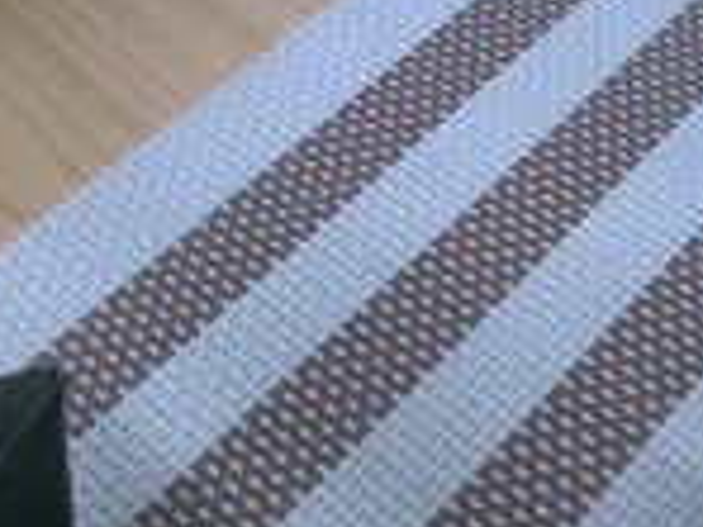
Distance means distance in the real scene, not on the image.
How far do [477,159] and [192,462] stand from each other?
0.177 feet

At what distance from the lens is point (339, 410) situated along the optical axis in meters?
0.114

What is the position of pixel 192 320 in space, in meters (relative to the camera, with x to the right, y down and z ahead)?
(-0.019, 0.007, 0.120)

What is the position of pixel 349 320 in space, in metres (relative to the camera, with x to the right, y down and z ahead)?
(0.000, 0.007, 0.121)

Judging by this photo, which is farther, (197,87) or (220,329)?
(197,87)

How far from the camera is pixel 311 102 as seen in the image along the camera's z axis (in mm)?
140

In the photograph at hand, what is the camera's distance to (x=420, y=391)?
0.378 feet

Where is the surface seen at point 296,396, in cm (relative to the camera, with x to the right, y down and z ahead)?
(-0.6, 1.5, 11.5)

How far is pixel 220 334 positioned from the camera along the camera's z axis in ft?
0.392

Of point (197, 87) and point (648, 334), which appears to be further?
point (197, 87)

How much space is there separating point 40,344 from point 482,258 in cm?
5.3

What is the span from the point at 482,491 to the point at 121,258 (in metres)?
0.051

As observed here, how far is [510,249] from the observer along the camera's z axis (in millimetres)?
127

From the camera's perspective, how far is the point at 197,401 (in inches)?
4.51

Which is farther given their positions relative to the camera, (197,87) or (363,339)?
(197,87)

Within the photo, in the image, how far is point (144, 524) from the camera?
106mm

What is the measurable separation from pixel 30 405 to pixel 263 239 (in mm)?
50

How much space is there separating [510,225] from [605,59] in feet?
0.106

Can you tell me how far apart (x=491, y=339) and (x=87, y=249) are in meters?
0.050

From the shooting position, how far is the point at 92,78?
5.62 inches

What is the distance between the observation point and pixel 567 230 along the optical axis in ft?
0.421
